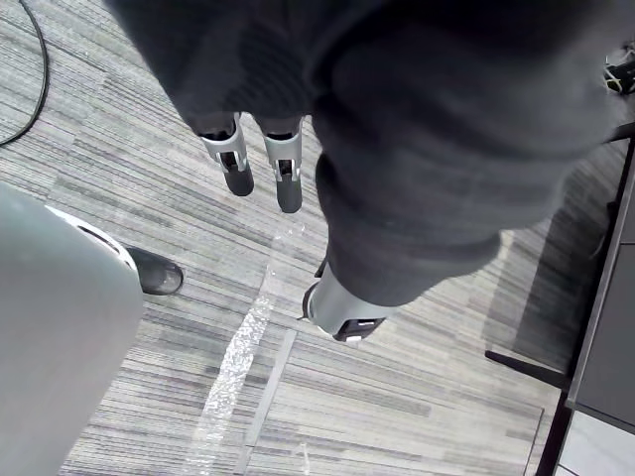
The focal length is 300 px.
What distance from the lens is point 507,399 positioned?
921mm

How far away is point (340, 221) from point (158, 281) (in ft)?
1.742

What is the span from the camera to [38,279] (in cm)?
9.5

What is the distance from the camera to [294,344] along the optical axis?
0.634 m

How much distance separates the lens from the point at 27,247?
9.3 cm

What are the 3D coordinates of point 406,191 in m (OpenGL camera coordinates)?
(0.016, 0.011, -0.060)

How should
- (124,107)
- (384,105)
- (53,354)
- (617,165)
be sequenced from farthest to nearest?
(617,165), (124,107), (53,354), (384,105)

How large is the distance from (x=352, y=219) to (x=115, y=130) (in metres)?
0.586

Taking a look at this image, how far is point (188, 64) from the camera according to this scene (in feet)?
0.233

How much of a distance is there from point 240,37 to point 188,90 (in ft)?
0.096

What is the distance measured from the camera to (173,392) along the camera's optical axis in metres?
0.543

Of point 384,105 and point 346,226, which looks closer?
point 384,105

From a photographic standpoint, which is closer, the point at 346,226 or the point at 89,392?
the point at 346,226

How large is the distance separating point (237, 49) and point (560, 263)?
3.988ft

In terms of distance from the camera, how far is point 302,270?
2.082 feet

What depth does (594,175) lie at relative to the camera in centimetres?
104.5

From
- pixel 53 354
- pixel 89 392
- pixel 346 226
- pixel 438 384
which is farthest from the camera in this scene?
pixel 438 384

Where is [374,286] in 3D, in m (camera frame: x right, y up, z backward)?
(0.013, -0.011, -0.083)

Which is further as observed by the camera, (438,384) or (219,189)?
(438,384)

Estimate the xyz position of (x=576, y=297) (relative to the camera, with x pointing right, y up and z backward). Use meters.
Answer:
(0.870, -0.172, -1.043)

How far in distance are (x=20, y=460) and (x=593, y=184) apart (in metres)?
1.434

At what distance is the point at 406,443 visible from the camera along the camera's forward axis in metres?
0.766

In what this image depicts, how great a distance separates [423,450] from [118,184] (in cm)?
92.5
